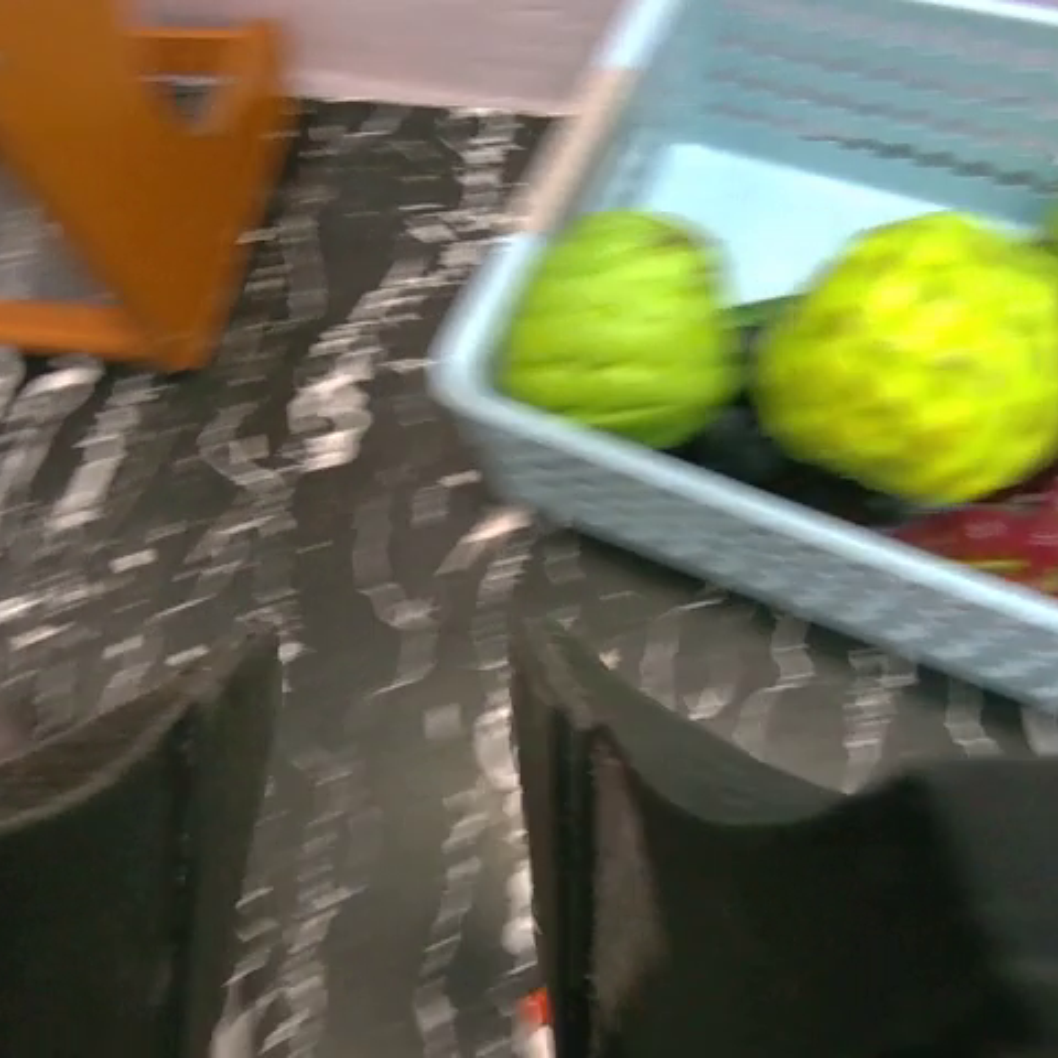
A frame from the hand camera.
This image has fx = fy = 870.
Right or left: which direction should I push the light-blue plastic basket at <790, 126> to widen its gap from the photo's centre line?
Right

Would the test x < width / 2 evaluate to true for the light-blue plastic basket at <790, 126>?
No

